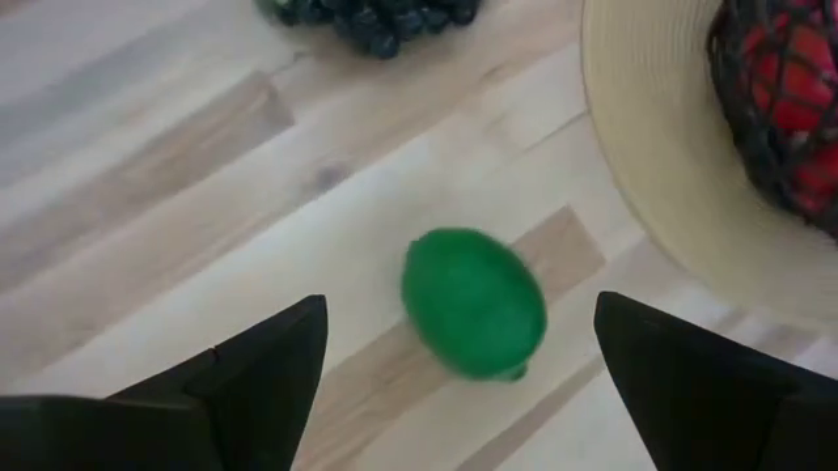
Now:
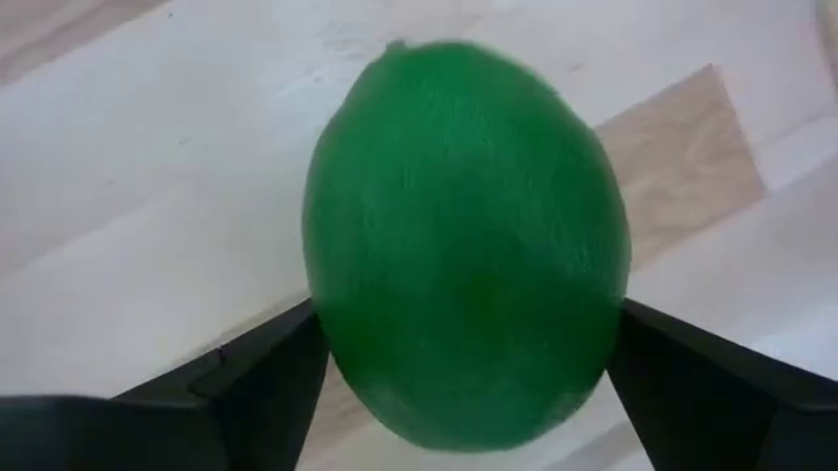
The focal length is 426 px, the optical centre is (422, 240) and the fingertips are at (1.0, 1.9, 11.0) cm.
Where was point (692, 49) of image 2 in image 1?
[554, 196]
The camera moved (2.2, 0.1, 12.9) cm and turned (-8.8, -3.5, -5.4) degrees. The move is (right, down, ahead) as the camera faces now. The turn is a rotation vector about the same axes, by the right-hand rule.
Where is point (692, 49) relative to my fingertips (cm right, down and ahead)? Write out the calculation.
Same point in image 1: (554, 196)
Lens distortion: small
With the camera's turn undone = (554, 196) rotated by (8.8, 3.5, 5.4) degrees = (594, 141)
Disparity in x = 594 - 692 = -98 px
Pixels from centre = 594 - 422 = 172 px
Depth = (focal length * move right - pixels from centre * move ahead) / disparity = (426 * 2.2 - 172 * 12.9) / (-98) = (937.2 - 2218.8) / (-98) = -1281.6 / (-98) = 13.1 cm
Right of the camera ≈ 8.4 cm
Down from the camera ≈ -6.0 cm
Offset = (right, down, depth) - fingertips = (8.4, -6.0, 13.1) - (1.0, 1.9, 11.0) = (7.4, -7.9, 2.1) cm
Between the fingers? no
